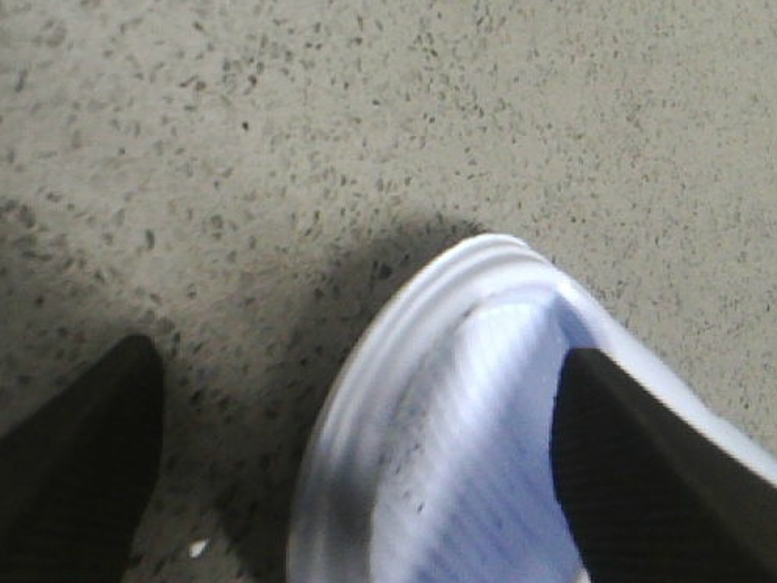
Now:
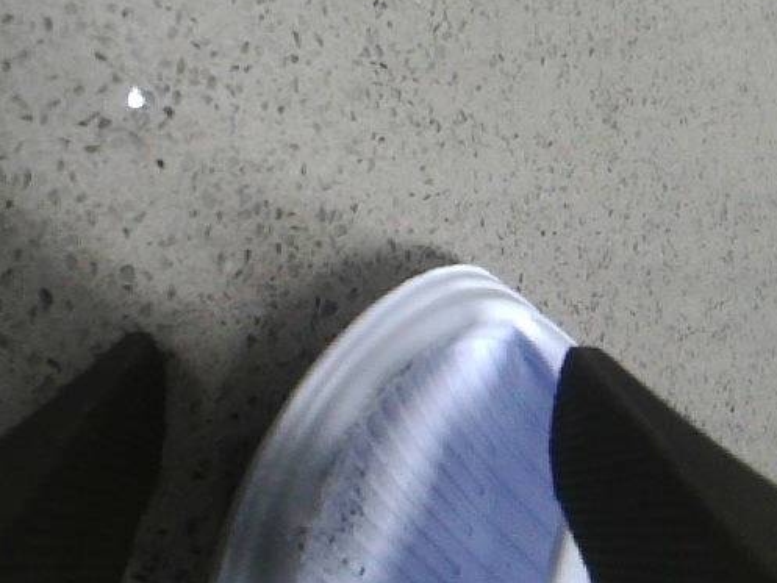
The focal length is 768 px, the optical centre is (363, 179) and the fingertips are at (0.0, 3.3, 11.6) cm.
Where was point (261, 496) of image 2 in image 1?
[333, 438]
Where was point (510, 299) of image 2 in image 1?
[548, 267]
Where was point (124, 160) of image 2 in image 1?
[216, 120]
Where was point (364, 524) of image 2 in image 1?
[423, 462]
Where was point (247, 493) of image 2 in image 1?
[320, 437]
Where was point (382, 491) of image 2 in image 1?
[438, 434]
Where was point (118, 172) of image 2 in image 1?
[211, 131]
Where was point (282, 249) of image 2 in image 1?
[345, 213]
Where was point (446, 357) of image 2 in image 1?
[492, 317]
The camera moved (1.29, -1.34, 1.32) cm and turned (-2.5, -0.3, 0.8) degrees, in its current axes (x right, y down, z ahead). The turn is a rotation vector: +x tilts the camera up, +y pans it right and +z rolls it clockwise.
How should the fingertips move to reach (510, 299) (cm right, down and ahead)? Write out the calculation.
Match in image 1: (548, 267)
Lens distortion: small
With the camera's turn undone = (548, 267) rotated by (2.5, 0.3, -0.8) degrees = (552, 231)
Shift in y = 231 - 299 = -68 px
Pixels from centre = 231 - 179 = 52 px
Depth = (focal length * move down - pixels from centre * move ahead) / shift = (768 * (-1.34) - 52 * 1.32) / (-68) = (-1029.12 - 68.64) / (-68) = -1097.76 / (-68) = 16.1 cm
Right of the camera = (x - centre x) * depth / focal length = (510 - 363) * 16.1 / 768 = 3.1 cm
Down from the camera = (y - centre y) * depth / focal length = (299 - 179) * 16.1 / 768 = 2.5 cm
From the fingertips = (right, down, depth) - fingertips = (3.1, 2.5, 16.1) - (0.0, 3.3, 11.6) = (3.1, -0.8, 4.5) cm
Would closing now pinch that exact spot? no
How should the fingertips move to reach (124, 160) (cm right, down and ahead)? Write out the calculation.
Match in image 1: (216, 120)
Lens distortion: small
With the camera's turn undone = (216, 120) rotated by (2.5, 0.3, -0.8) degrees = (219, 88)
Shift in x = 219 - 124 = 95 px
Pixels from centre = 219 - 363 = -144 px
Depth = (focal length * move right - pixels from centre * move ahead) / shift = (768 * 1.29 - (-144) * 1.32) / 95 = (990.72 - (-190.08)) / 95 = 1180.8 / 95 = 12.4 cm
Right of the camera = (x - centre x) * depth / focal length = (124 - 363) * 12.4 / 768 = -3.9 cm
Down from the camera = (y - centre y) * depth / focal length = (160 - 179) * 12.4 / 768 = -0.3 cm
From the fingertips = (right, down, depth) - fingertips = (-3.9, -0.3, 12.4) - (0.0, 3.3, 11.6) = (-3.9, -3.6, 0.8) cm
Would closing now pinch that exact spot? no
